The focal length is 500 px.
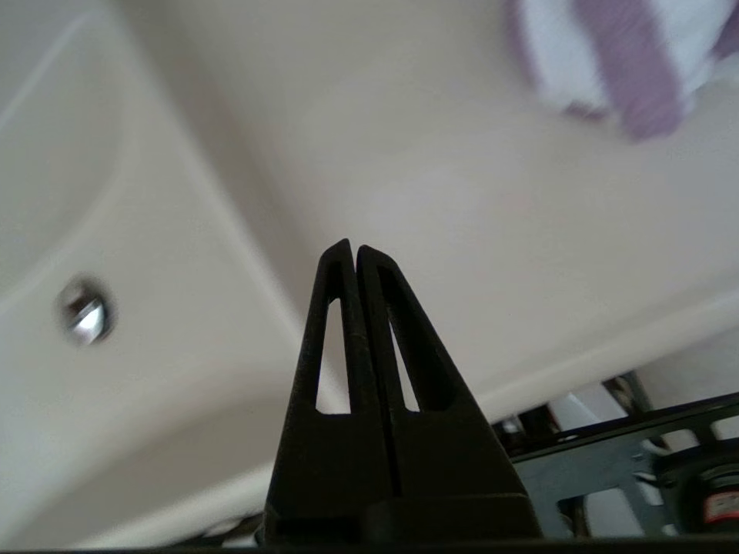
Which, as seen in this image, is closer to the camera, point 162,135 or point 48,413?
point 162,135

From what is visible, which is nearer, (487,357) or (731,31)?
(731,31)

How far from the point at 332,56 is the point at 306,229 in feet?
0.380

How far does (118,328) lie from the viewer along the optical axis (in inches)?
19.83

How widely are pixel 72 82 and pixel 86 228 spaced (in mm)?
191

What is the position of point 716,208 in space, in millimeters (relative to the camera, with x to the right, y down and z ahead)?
(179, -36, 272)

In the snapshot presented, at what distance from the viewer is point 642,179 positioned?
0.283 metres

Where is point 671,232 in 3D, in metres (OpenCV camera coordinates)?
(0.163, -0.024, 0.283)

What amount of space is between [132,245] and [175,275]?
60mm

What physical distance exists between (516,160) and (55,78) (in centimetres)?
32.1

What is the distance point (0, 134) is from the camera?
0.352 metres

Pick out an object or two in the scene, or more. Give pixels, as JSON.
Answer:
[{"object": "towel", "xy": [628, 54]}]

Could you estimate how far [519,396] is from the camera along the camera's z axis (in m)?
0.318

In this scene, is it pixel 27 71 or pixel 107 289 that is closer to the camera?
pixel 27 71

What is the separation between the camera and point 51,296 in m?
0.533

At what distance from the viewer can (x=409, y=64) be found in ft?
1.005

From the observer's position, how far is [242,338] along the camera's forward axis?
0.430m

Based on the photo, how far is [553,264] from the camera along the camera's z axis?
31.2 cm
